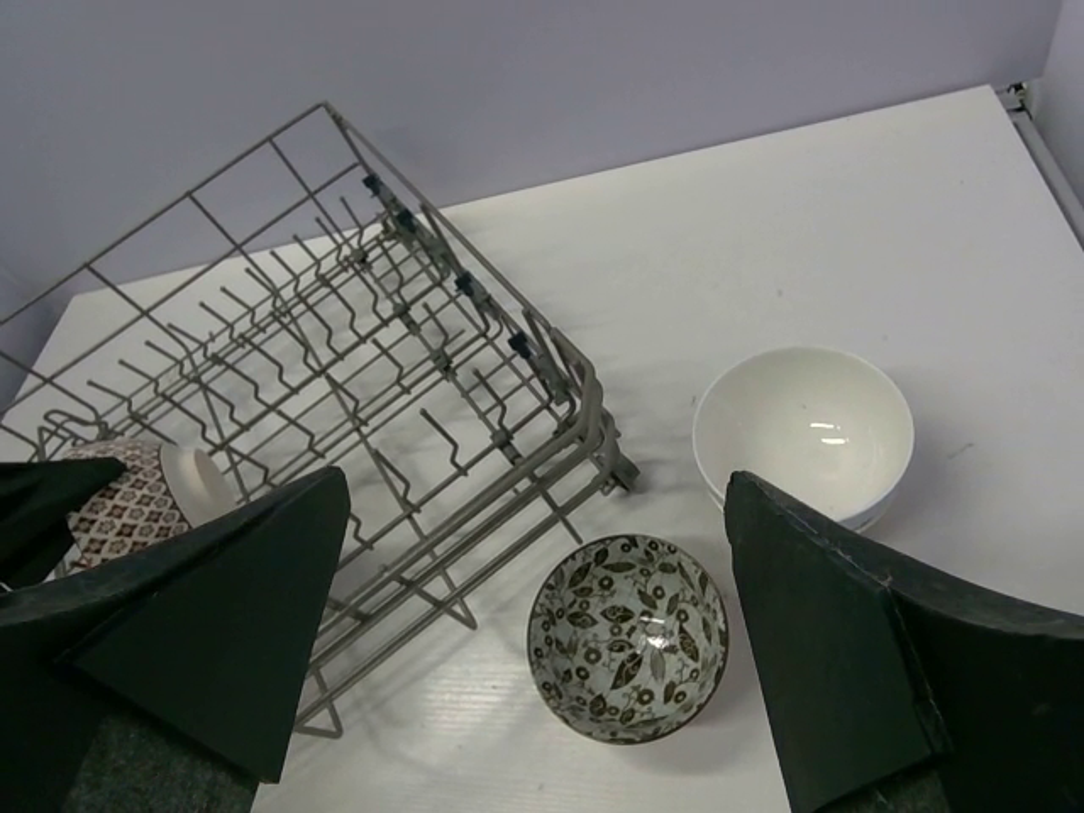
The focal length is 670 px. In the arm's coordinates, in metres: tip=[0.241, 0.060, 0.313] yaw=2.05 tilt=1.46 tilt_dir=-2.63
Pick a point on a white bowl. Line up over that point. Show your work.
White bowl: at (810, 419)
Where the gripper would land: (702, 694)
Offset right in the picture ≈ 0.085 m
Offset up in the picture ≈ 0.153 m
Picture right, in the arm's axes = (cos(yaw), sin(yaw)) = (cos(2.05), sin(2.05)) = (-0.461, 0.887)
Picture up, in the arm's axes = (-sin(yaw), cos(yaw)) = (-0.887, -0.461)
Move = offset right × picture right + offset up × picture up = 0.085 × (-0.461, 0.887) + 0.153 × (-0.887, -0.461) = (-0.175, 0.005) m
Target = tip + move = (0.241, 0.060) + (-0.175, 0.005) = (0.066, 0.065) m
Distance to move = √((-0.175)² + 0.005²) = 0.175 m
Lined up before the move (within 0.02 m)? 0.175 ≥ 0.02, so no
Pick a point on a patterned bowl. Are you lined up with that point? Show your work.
Patterned bowl: at (627, 634)
Where the gripper would land: (702, 694)
Offset right in the picture ≈ -0.048 m
Offset up in the picture ≈ 0.044 m
Picture right, in the arm's axes = (cos(yaw), sin(yaw)) = (cos(2.05), sin(2.05)) = (-0.461, 0.887)
Picture up, in the arm's axes = (-sin(yaw), cos(yaw)) = (-0.887, -0.461)
Move = offset right × picture right + offset up × picture up = -0.048 × (-0.461, 0.887) + 0.044 × (-0.887, -0.461) = (-0.017, -0.063) m
Target = tip + move = (0.241, 0.060) + (-0.017, -0.063) = (0.224, -0.003) m
Distance to move = √((-0.017)² + (-0.063)²) = 0.065 m
Lined up (within 0.02 m)? 0.065 ≥ 0.02, so no
